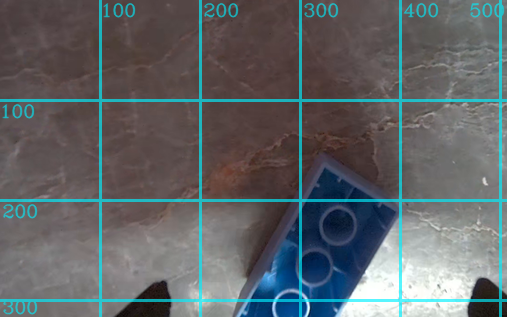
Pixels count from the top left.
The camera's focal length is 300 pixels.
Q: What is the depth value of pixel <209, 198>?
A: 134 millimeters
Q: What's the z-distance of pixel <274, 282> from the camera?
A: 113 millimeters
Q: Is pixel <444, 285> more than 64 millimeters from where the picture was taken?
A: Yes
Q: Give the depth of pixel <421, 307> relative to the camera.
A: 128 millimeters
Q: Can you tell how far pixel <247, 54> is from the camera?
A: 120 millimeters
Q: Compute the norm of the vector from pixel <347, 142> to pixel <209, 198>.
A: 60 millimeters
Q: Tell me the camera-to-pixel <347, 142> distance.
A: 120 millimeters
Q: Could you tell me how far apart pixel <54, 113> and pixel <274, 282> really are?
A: 104 millimeters
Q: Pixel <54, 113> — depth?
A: 137 millimeters
